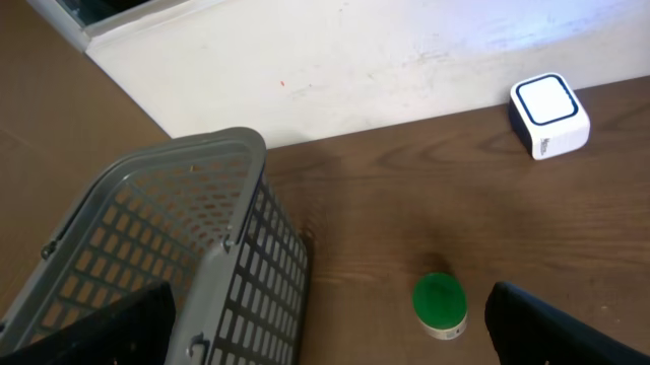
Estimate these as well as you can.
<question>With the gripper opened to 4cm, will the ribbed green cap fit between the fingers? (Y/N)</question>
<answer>N</answer>
